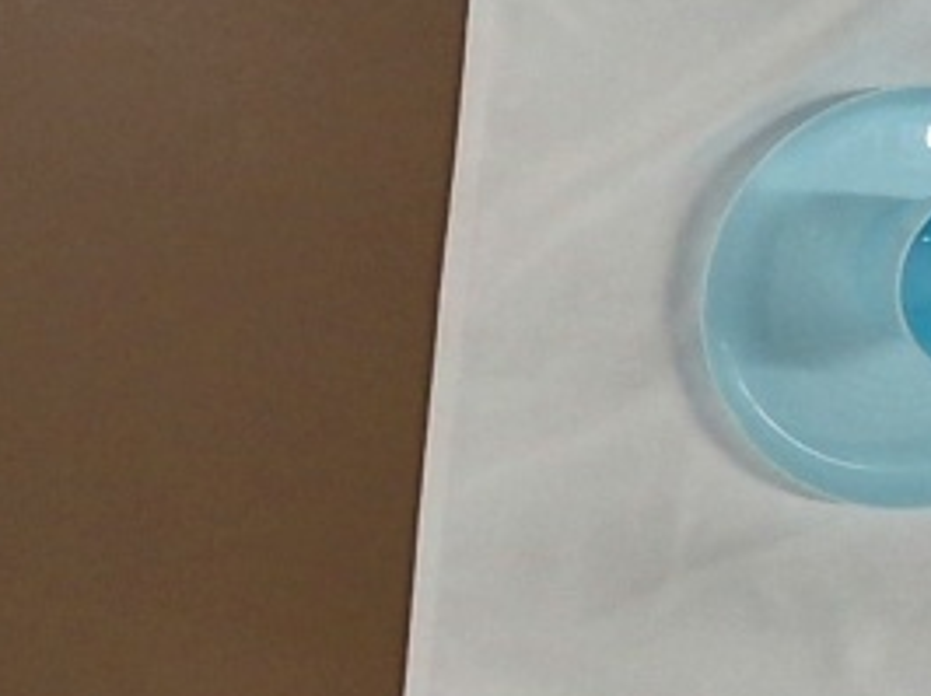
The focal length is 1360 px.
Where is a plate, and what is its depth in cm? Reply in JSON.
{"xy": [876, 428], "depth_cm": 60.5}
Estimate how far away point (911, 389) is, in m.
0.601
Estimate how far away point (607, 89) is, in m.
0.584
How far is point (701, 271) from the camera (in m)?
0.599
